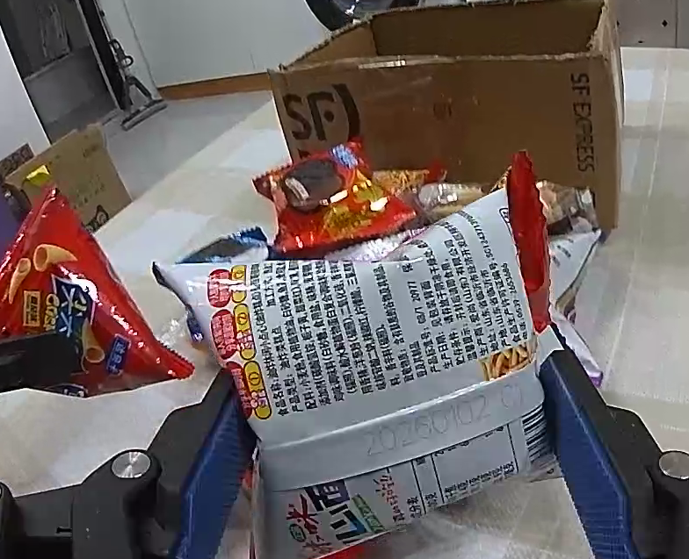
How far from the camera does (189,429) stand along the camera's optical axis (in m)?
0.092

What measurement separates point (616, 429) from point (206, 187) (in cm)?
46.9

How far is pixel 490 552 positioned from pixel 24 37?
3819mm

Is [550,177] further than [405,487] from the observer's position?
Yes

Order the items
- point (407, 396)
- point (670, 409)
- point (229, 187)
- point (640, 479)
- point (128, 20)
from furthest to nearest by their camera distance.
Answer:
1. point (128, 20)
2. point (229, 187)
3. point (670, 409)
4. point (407, 396)
5. point (640, 479)

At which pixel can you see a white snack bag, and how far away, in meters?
(387, 356), 0.103 meters

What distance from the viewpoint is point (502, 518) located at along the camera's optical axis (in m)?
0.185

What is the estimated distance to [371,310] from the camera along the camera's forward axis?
0.341ft

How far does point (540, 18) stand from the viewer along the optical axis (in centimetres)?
35.1

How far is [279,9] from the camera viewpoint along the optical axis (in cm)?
210.7

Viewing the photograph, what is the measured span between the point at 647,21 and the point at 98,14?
2.824 metres

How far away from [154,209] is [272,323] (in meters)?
0.437

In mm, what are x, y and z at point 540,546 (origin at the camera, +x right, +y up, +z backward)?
(68, -100, -171)

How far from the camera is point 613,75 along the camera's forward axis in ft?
0.792

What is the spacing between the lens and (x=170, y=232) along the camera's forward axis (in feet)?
1.484

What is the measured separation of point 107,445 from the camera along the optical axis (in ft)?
0.901

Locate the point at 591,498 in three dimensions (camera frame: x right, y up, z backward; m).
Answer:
(0.041, -0.039, -0.081)

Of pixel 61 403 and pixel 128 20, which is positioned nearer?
pixel 61 403
